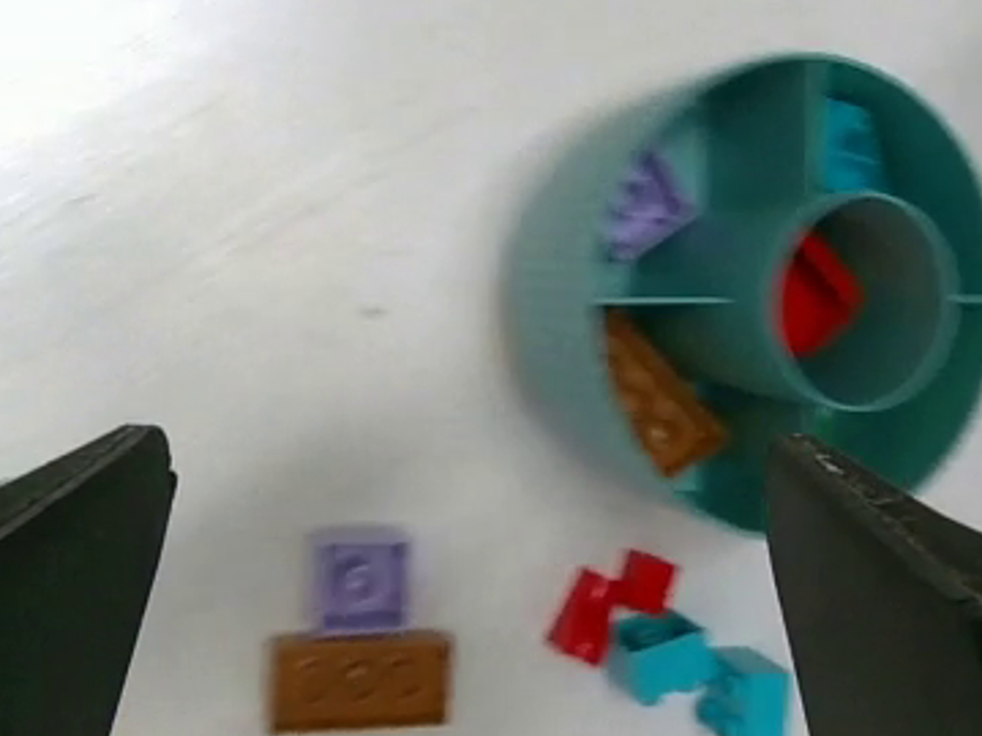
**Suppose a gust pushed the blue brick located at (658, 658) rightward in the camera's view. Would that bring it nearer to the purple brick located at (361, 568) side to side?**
No.

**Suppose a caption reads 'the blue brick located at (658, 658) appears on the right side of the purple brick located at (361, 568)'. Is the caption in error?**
No.

